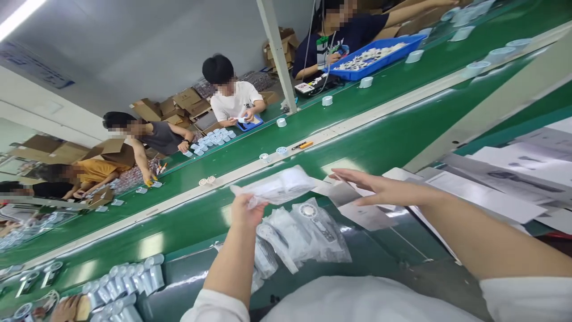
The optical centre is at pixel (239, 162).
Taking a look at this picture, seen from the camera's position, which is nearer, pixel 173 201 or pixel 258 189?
pixel 258 189

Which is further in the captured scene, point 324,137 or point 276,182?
point 324,137

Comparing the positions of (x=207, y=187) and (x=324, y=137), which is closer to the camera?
(x=324, y=137)

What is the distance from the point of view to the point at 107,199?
126.2cm

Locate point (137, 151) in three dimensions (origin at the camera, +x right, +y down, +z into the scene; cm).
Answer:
(-88.8, -12.6, 122.3)

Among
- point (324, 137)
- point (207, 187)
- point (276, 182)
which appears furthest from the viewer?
point (207, 187)

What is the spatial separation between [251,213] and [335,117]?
3.230ft

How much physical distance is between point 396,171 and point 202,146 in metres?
1.075

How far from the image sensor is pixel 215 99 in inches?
45.90

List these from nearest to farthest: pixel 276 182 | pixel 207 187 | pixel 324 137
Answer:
pixel 276 182, pixel 324 137, pixel 207 187

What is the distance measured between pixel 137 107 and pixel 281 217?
3.774m

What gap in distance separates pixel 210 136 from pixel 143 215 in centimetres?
90.6

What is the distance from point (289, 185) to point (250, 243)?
0.620ft

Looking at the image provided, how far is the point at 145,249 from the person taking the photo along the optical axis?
4.127 m

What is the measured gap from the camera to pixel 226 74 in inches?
36.65

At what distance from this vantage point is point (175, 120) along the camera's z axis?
3.057 meters

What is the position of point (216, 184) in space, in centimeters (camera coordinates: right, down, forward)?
(-14.3, 18.0, 84.0)

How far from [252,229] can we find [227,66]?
1.146 metres

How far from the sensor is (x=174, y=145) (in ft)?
4.663

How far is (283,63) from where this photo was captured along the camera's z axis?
0.684 metres

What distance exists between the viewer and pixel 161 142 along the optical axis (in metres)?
1.386

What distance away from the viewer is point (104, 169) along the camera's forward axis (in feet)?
5.106

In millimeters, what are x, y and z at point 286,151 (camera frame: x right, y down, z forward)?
(245, -72, 751)
